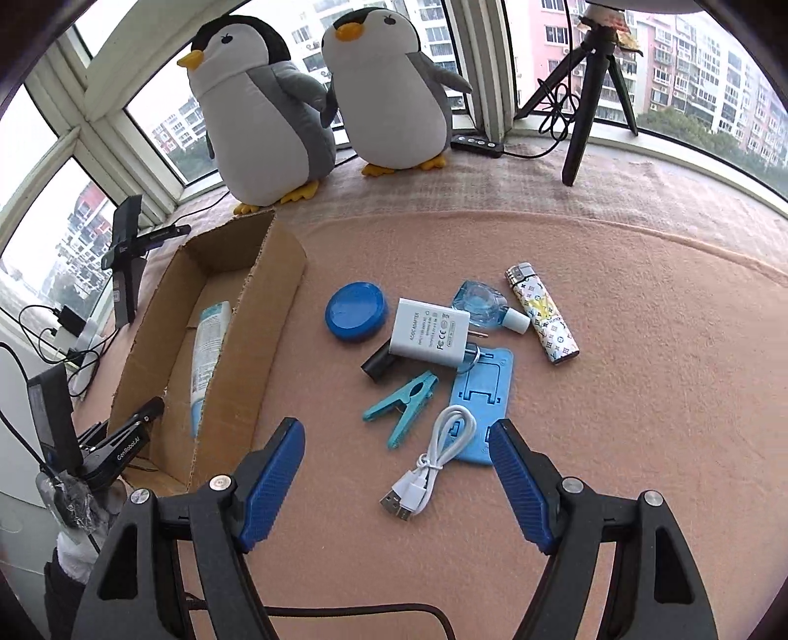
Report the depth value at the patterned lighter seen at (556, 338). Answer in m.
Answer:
0.183
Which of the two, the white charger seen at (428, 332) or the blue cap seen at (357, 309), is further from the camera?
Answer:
blue cap
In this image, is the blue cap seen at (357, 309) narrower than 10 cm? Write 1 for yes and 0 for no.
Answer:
1
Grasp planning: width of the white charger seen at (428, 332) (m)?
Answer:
0.046
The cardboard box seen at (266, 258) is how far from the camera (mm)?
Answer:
220
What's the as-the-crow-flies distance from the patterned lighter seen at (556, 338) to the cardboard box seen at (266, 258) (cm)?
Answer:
22.2
